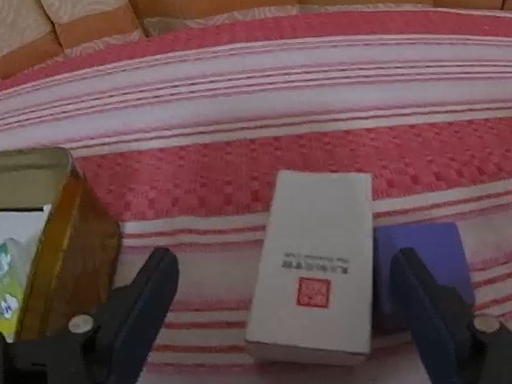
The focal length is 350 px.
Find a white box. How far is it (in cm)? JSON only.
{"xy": [312, 296], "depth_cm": 10.9}
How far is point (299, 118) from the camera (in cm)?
21.2
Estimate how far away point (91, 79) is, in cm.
26.9
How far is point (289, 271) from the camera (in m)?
0.117
